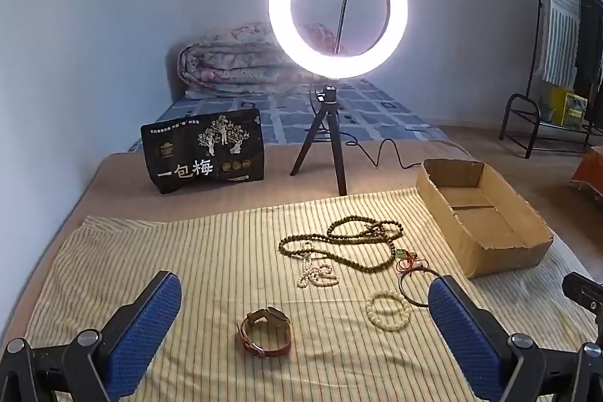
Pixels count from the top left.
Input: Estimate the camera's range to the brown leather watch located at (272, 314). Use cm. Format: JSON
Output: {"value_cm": 31.4}
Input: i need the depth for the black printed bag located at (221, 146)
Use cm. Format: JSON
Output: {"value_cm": 55.5}
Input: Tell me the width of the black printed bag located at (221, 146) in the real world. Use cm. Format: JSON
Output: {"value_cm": 12.1}
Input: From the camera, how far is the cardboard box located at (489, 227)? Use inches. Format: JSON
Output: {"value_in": 18.2}
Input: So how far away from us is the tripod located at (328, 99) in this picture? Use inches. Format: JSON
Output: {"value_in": 20.8}
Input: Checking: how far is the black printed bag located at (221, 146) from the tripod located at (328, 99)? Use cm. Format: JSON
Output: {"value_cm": 22.2}
